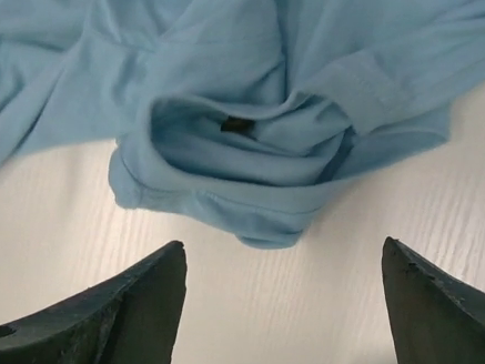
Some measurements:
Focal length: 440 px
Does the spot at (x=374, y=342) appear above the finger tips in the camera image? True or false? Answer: False.
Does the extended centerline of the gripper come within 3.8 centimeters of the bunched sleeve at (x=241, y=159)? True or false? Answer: False.
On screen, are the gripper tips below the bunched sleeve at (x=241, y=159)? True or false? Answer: True.
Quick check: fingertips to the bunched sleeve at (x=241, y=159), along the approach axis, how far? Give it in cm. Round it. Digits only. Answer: 10
